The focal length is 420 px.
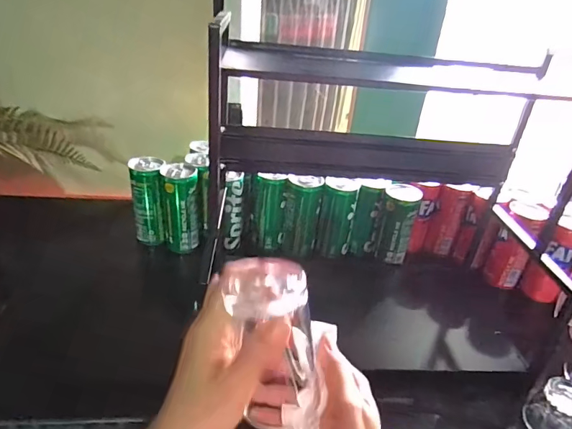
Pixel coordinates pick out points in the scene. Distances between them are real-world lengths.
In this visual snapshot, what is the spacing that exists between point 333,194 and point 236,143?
0.584 feet

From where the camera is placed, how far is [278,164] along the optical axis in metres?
0.577

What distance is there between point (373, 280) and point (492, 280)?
187mm

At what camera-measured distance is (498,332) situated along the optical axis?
546 millimetres

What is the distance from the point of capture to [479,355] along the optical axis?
0.519 metres

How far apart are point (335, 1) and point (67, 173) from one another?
5.358 ft

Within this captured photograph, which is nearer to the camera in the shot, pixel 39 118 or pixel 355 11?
pixel 39 118

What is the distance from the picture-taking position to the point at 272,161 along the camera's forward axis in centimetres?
57.0

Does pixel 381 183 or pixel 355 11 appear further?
pixel 355 11

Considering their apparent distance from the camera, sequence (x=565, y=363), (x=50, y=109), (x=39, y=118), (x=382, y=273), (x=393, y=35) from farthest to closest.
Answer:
(x=393, y=35) > (x=50, y=109) > (x=382, y=273) > (x=39, y=118) > (x=565, y=363)

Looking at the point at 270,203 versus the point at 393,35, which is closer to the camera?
the point at 270,203

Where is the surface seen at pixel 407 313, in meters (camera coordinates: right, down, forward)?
(0.173, 0.141, 0.589)

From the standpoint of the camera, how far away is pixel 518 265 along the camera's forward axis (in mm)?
626

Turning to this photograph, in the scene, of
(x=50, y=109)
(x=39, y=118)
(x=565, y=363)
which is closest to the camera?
(x=565, y=363)

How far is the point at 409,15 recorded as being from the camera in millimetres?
1950

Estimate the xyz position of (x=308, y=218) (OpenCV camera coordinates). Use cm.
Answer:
(3.5, 0.6, 65.1)

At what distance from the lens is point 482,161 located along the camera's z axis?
0.560 meters

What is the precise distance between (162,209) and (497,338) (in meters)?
0.506

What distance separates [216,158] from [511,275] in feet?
1.621

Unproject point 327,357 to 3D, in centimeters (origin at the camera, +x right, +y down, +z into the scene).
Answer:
(3.2, 11.1, 32.2)

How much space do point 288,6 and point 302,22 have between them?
0.098m

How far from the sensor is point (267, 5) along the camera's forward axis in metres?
2.016

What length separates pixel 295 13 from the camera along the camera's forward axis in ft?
6.694
